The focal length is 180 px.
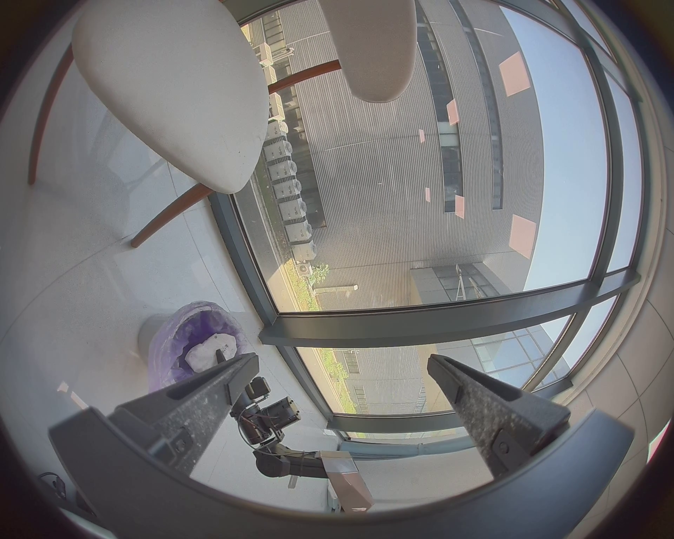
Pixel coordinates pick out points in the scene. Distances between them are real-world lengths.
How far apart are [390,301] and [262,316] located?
1.984ft

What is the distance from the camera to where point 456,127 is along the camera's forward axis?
1.592ft

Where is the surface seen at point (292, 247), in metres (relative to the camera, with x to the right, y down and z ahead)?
(-0.182, -0.094, 0.728)

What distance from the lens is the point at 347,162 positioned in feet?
1.80

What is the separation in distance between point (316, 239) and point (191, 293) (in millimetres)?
491

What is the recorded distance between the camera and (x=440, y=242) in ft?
2.06

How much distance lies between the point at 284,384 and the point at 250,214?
0.96m

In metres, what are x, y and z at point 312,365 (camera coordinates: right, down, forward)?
(-0.168, 0.629, 1.115)

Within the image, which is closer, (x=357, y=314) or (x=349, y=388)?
(x=357, y=314)

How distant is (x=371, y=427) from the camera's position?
4.518 feet

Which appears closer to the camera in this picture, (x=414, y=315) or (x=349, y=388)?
(x=414, y=315)

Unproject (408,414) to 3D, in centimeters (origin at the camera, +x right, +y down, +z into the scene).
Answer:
(65.7, 133.5, 135.6)

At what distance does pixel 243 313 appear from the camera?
0.75 meters

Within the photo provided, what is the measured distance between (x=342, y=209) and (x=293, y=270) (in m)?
0.33

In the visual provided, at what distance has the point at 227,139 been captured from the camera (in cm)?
19.4

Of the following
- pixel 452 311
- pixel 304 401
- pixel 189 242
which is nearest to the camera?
pixel 189 242

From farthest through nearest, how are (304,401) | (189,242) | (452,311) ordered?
1. (304,401)
2. (452,311)
3. (189,242)

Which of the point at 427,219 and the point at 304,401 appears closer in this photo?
the point at 427,219

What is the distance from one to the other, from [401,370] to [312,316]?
29.88 inches

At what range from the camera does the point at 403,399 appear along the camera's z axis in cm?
121.4

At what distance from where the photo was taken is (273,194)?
2.070 feet

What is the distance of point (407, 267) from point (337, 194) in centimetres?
38.5

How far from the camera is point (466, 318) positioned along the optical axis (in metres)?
0.65
